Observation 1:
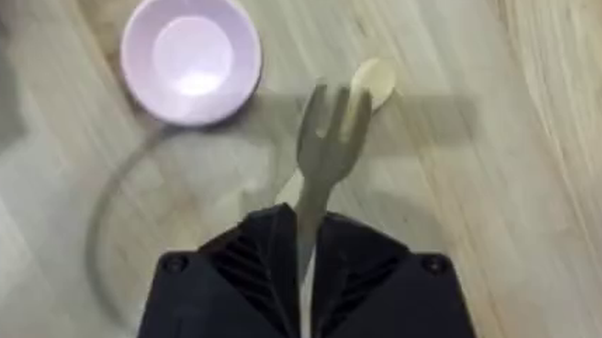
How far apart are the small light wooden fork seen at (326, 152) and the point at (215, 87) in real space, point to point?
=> Approx. 12.3 centimeters.
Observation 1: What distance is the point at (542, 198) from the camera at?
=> Approx. 33.0 centimeters.
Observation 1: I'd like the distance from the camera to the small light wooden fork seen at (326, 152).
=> Approx. 20.2 centimeters.
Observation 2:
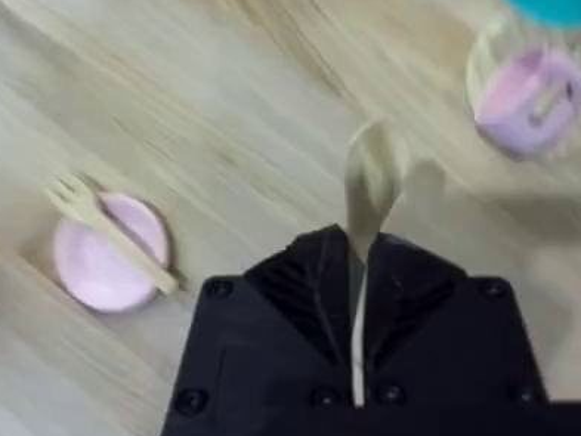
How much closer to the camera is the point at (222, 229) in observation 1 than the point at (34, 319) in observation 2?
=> 9.4 centimeters.
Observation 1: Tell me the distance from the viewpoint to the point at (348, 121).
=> Approx. 20.2 centimeters.
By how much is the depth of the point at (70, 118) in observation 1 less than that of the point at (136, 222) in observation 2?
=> 8.5 centimeters.
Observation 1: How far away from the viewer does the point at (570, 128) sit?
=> Approx. 32.7 centimeters.
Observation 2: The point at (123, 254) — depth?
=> Approx. 38.3 centimeters.
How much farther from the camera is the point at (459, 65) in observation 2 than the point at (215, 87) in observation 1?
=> 5.5 centimeters.
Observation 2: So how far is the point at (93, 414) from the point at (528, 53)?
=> Approx. 37.3 centimeters.
